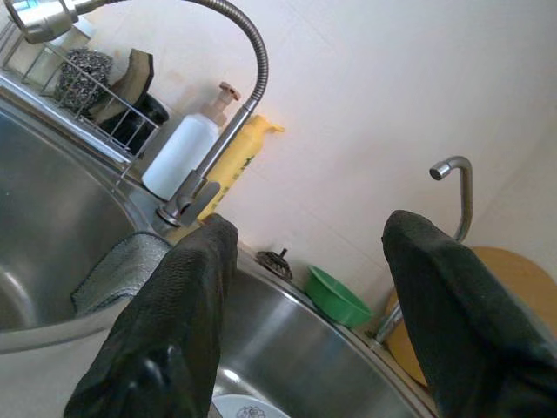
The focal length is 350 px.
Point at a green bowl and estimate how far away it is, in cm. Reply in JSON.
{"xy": [332, 296], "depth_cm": 56.3}
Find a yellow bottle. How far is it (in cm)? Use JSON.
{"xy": [246, 144], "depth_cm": 53.0}
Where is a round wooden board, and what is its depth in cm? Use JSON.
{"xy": [519, 274], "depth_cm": 59.1}
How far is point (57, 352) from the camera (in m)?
0.163
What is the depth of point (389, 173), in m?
0.671
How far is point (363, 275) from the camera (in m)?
0.711
